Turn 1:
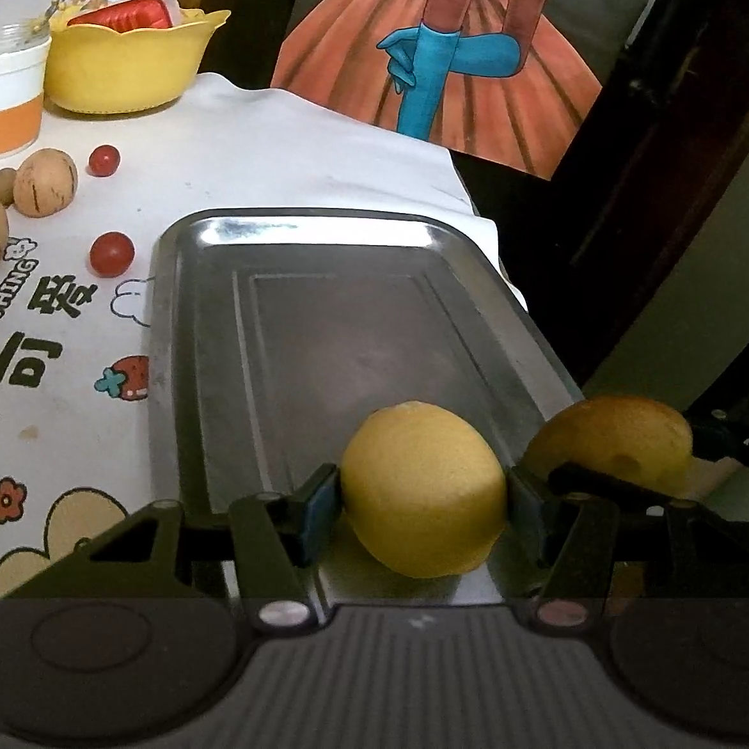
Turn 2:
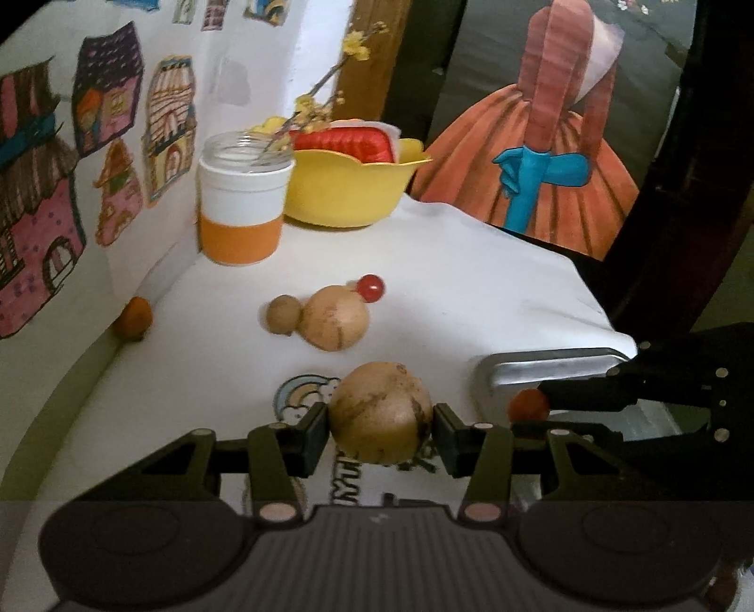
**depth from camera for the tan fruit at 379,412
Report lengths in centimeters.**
13.5

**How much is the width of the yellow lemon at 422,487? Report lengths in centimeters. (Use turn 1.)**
5.1

